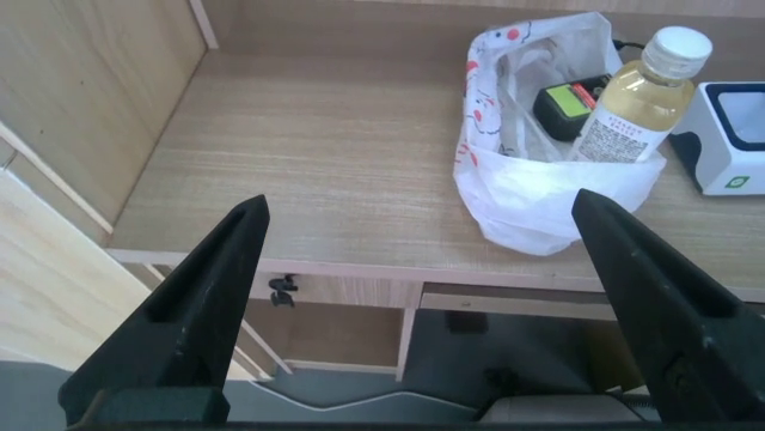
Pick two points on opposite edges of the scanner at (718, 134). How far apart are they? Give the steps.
Physical size ≈ 12.4 cm
Opposite edges: (718, 82), (718, 195)
Size in the image = 195 - 82 = 113 px
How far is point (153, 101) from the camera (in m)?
0.452
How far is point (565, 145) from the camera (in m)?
0.464
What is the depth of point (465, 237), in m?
0.396
